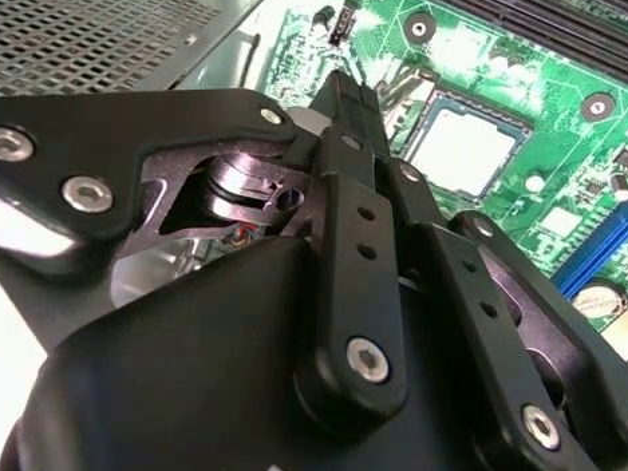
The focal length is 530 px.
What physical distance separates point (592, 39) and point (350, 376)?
6.82 inches

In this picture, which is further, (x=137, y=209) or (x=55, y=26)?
(x=55, y=26)

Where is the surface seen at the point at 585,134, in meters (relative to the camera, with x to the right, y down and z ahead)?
(0.108, -0.040, 0.211)

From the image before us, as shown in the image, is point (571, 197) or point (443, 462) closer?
point (443, 462)

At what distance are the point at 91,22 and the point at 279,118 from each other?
65 millimetres

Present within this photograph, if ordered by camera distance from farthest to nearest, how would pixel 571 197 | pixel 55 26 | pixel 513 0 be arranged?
pixel 571 197 > pixel 513 0 > pixel 55 26

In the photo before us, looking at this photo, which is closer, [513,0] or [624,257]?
[513,0]

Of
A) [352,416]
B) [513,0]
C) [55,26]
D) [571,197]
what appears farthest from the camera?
[571,197]

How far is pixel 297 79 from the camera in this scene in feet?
0.715

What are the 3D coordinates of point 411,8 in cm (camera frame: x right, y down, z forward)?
(3.6, -8.4, 19.3)

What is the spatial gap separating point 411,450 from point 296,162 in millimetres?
69

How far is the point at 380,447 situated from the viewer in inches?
2.73

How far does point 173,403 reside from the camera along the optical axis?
6.1cm

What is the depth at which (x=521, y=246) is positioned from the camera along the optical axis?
24.9 centimetres

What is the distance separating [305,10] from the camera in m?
0.200

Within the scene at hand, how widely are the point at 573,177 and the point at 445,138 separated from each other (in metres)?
0.058

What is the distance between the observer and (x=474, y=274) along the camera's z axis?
101 mm

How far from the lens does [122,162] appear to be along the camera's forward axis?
8.3 cm

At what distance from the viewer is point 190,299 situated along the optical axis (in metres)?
0.074

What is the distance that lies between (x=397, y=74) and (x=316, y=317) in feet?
0.518

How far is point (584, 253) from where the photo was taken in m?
0.238

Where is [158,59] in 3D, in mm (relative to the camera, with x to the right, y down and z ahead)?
(-41, -47, 137)
